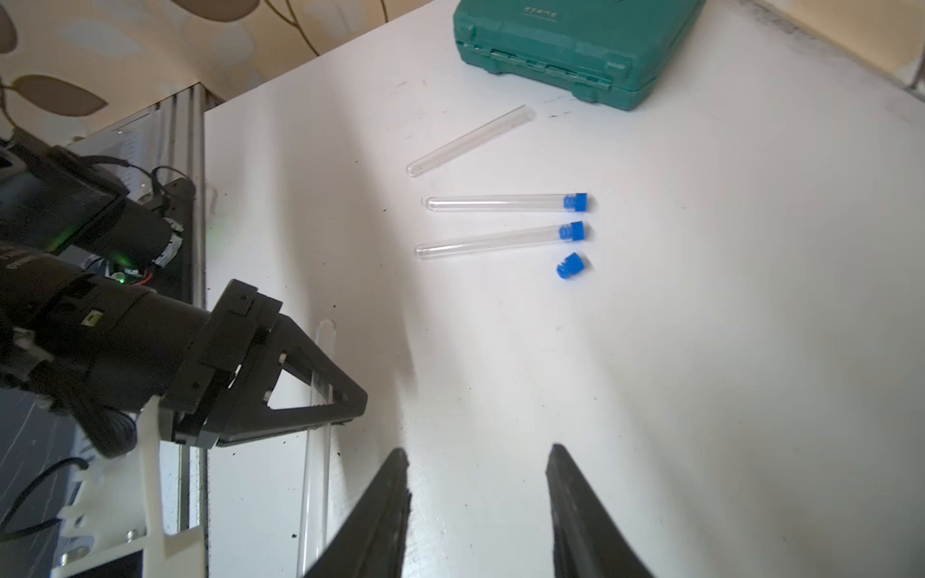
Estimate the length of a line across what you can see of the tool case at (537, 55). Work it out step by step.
True span ≈ 23.9 cm
Endpoints: (460, 55), (670, 55)
Span in the image = 670 - 460 = 210 px
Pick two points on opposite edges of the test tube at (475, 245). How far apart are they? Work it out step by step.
True span ≈ 16.2 cm
Endpoints: (415, 254), (584, 230)
Span in the image = √((584 - 415)² + (254 - 230)²) = 171 px
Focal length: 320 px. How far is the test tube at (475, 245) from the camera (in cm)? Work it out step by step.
Distance = focal length · true span / span in the image = 320 · 16.2 / 171 = 30.3 cm
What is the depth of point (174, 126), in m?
0.51
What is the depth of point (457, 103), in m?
0.40
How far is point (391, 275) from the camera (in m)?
0.32
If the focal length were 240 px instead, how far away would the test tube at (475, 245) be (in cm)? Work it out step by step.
Distance = focal length · true span / span in the image = 240 · 16.2 / 171 = 22.7 cm
